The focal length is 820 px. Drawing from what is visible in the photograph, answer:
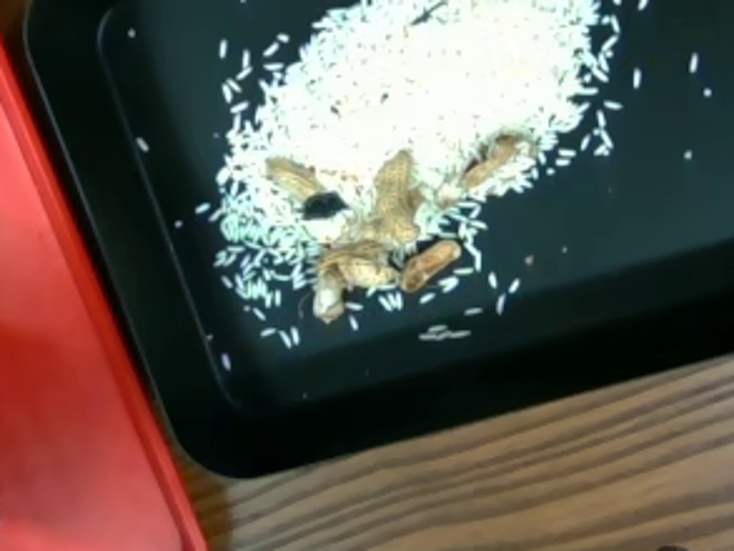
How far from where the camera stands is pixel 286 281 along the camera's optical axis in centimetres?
30.8

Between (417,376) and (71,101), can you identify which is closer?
(71,101)

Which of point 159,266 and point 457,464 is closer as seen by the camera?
point 159,266

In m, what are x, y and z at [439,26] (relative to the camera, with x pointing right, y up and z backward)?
(0.025, 0.086, -0.285)

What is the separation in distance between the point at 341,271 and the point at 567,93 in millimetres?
101

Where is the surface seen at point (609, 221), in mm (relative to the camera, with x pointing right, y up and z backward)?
(86, 19, -299)

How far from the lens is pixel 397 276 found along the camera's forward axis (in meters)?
0.30

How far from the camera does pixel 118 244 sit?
0.28 meters

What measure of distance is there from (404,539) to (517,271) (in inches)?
4.70

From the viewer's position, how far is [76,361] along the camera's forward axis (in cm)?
32.0

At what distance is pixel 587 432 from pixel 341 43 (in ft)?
0.57

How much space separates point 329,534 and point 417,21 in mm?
203

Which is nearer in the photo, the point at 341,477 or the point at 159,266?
the point at 159,266

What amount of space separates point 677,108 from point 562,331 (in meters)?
0.09

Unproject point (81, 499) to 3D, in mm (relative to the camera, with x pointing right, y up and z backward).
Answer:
(-121, -95, -333)

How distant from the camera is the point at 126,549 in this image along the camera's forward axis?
0.34 metres

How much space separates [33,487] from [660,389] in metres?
0.26

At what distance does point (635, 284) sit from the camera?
11.96 inches

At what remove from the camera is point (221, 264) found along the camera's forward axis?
308 mm

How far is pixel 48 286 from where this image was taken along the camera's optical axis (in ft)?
1.03

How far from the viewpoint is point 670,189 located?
0.29m

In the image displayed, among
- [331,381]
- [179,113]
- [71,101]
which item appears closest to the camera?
[71,101]

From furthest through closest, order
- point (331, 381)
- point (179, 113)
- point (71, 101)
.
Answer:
point (331, 381) > point (179, 113) > point (71, 101)
